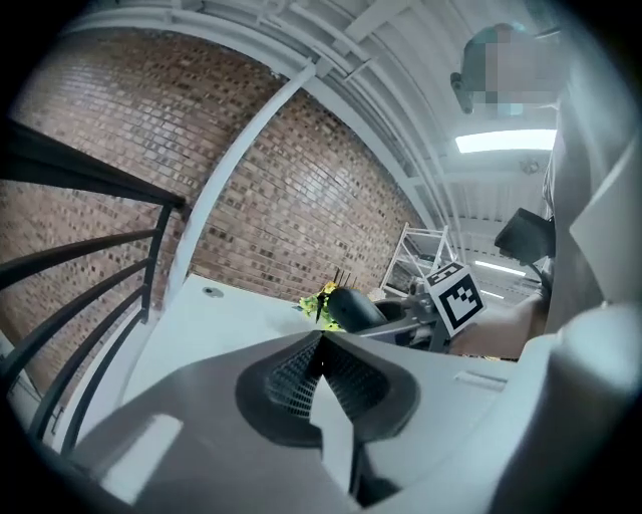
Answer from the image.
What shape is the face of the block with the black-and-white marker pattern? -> Roughly square
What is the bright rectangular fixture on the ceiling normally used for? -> It is used to light the room.
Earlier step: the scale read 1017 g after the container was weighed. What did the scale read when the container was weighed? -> 1017 g
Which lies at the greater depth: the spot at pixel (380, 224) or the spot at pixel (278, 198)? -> the spot at pixel (380, 224)
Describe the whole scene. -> This is a wide, tilted fisheye view of an indoor room with a brick wall and a white ceiling with bright lights. A dark gripper part is in the foreground over a pale surface, with yellow flowers and a block bearing a black-and-white marker beyond it. Black metal bars are on the left, and a person with a blurred face is at the upper right.
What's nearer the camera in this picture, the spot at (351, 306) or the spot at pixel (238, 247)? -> the spot at (351, 306)
